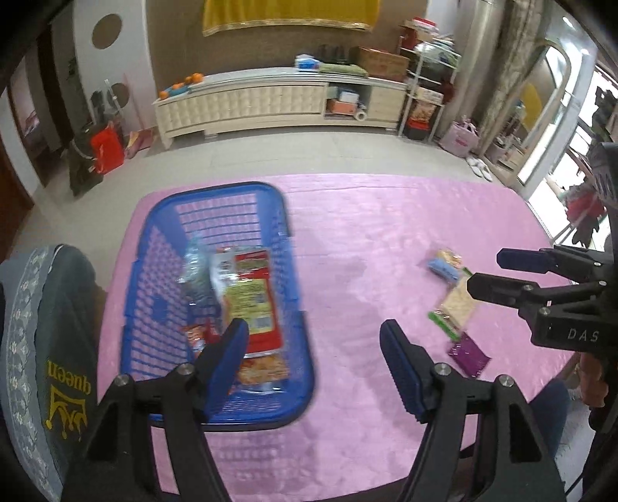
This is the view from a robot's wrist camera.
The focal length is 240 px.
<question>Checking: how far is the surface at 425,379 from my camera right now?</question>
<answer>around 7.0 centimetres</answer>
<question>Please report the distance between the lens and the surface at 362,460.</question>
<answer>around 21.4 centimetres</answer>
<question>Find the distance between the surface at 236,104 and the surface at 425,379.</question>
<answer>around 161.5 centimetres</answer>
<question>How far from the camera would you say the surface at 339,258 is?</question>
<answer>around 38.3 centimetres</answer>
<question>Which object lies further away from the lens, the surface at 455,90 or the surface at 400,433?</question>
<answer>the surface at 455,90</answer>
<question>Where along the depth axis is the surface at 236,104, counting from the camera?</question>
<answer>around 120.6 centimetres</answer>
<question>is the surface at 339,123 further away than 71 centimetres from cam
(yes/no)</question>
<answer>yes</answer>
<question>Let me check the distance from the surface at 339,258 to the surface at 339,123.</question>
<answer>around 145.5 centimetres</answer>
